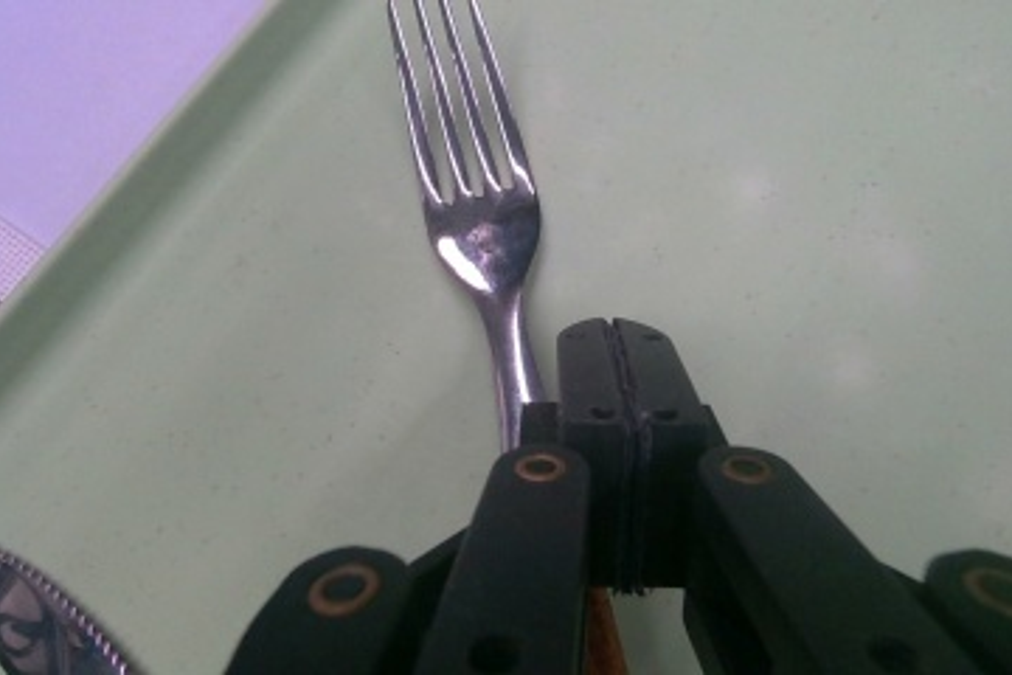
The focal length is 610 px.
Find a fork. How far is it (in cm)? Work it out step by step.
Position in the image: (482, 206)
Opposite edges: (427, 230), (537, 208)
Size in pixels = √((537 − 427)² + (230 − 208)²) = 112 px
Real size ≈ 2.4 cm
Distance = focal length × real size ÷ size in pixels = 610 × 2.4 ÷ 112 = 13.1 cm
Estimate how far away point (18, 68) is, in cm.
15.5
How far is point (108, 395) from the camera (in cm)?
12.6
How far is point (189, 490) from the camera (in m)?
0.120
